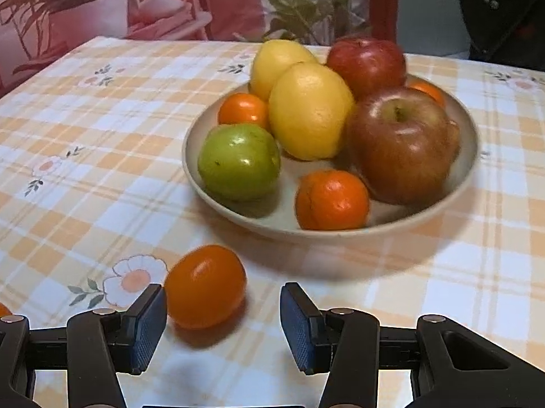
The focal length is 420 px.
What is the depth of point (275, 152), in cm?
24.1
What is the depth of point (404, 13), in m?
1.232
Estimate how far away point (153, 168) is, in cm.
31.2
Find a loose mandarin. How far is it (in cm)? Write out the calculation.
Location: (204, 285)
Endpoints: (198, 247), (213, 328)
Size in pixels = sqrt((213 - 198)^2 + (328 - 247)^2) = 82 px
Actual size: about 3.9 cm
Distance from the camera = focal length * actual size / size in pixels = 420 * 3.9 / 82 = 20.0 cm
